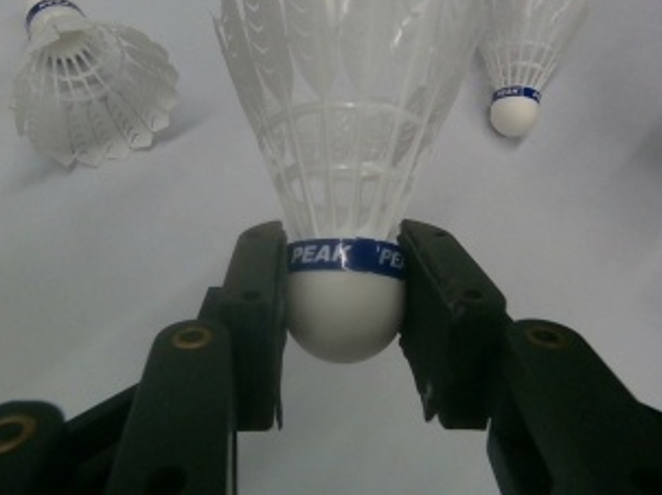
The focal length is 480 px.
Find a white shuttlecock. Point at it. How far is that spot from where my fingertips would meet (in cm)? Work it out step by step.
Where the fingertips would meet: pixel (339, 259), depth ≈ 11.2 cm
White shuttlecock: pixel (93, 95), depth ≈ 21.4 cm
Forward = object depth - fingertip depth = 21.4 - 11.2 = 10.2 cm
Right of the fingertips ≈ -10.2 cm
Down from the fingertips ≈ -6.8 cm
Total distance = √(forward² + right² + down²) = √(10.2² + (-10.2)² + (-6.8)²) = 15.9 cm
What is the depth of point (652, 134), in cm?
31.8
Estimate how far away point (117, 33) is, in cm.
17.4
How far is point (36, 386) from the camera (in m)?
0.165
